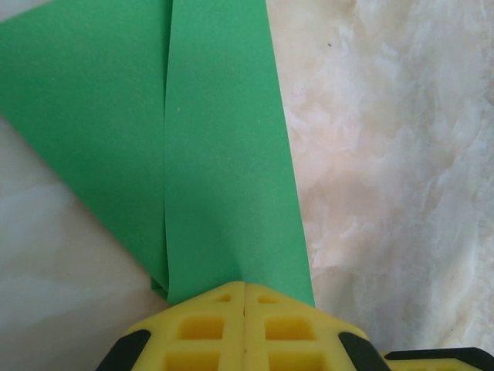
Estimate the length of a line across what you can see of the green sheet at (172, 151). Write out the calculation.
True size: about 7.0 cm
Opposite edges: (38, 151), (289, 151)
Size in the image = 289 - 38 = 251 px
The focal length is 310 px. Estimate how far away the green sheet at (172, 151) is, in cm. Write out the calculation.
Distance = focal length * true size / size in the image = 310 * 7.0 / 251 = 8.6 cm
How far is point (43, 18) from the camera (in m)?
0.061
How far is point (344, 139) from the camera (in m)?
0.121
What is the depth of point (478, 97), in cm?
19.8
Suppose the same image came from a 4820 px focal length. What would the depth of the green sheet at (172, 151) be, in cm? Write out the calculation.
Distance = focal length * true size / size in the image = 4820 * 7.0 / 251 = 134.4 cm
